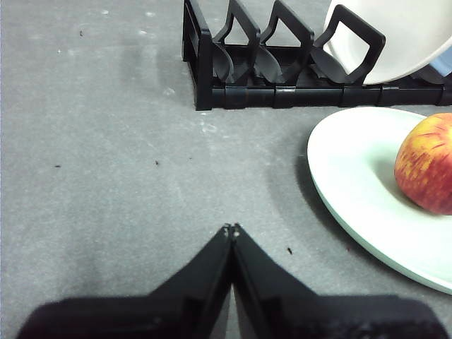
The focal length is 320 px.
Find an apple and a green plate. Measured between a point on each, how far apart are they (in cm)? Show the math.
Apple: pixel (427, 173), depth ≈ 22.9 cm
Green plate: pixel (354, 183), depth ≈ 27.3 cm
Gap across the image ≈ 3.6 cm
Depth gap = 27.3 - 22.9 = 4.4 cm
Straight-line distance = √(gap across the image² + depth gap²) = √(3.6² + 4.4²) = 5.7 cm
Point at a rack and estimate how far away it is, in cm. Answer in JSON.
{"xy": [283, 92], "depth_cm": 34.1}
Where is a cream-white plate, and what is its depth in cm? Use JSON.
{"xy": [409, 36], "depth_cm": 35.0}
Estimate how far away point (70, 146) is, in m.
0.264
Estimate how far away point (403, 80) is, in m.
0.397
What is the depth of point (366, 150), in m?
0.308
